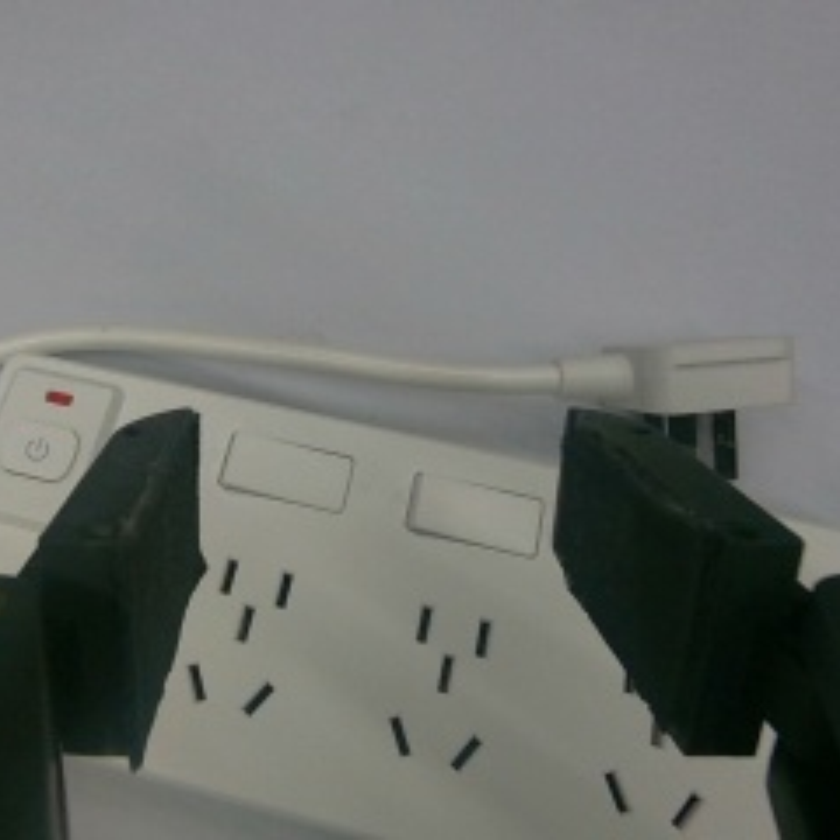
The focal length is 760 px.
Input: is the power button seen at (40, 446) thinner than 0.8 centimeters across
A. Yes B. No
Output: B
